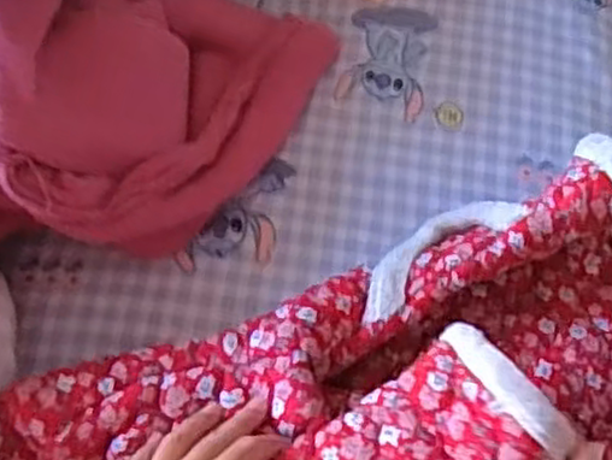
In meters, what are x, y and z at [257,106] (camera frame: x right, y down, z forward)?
(-0.043, -0.109, 0.747)

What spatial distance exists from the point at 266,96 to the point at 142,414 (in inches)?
11.73

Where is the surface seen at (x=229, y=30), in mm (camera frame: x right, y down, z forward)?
(-69, -182, 768)

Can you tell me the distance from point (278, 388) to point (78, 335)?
0.653ft

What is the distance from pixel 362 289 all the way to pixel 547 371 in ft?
0.47

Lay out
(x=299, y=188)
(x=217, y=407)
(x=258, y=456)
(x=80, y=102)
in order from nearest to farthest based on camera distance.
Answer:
1. (x=258, y=456)
2. (x=217, y=407)
3. (x=80, y=102)
4. (x=299, y=188)

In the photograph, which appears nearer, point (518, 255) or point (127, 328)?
point (518, 255)

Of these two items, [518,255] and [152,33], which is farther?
[152,33]

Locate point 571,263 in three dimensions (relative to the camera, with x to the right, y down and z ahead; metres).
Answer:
(0.206, 0.026, 0.647)

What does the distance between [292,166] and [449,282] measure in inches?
8.04

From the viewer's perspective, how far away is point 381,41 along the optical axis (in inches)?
30.53

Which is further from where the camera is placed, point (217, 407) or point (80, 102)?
point (80, 102)

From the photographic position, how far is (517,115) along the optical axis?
730 mm

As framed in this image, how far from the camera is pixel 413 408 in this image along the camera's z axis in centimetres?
52.0

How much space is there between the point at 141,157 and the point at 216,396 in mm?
205

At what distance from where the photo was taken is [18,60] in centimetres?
62.1

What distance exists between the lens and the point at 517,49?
760 millimetres

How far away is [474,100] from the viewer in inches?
29.16

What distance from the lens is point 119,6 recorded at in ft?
2.30

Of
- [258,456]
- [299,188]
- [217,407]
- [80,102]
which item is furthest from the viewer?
[299,188]

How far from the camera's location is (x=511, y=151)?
2.342 feet

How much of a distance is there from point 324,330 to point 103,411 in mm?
157

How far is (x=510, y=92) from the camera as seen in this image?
29.18 inches
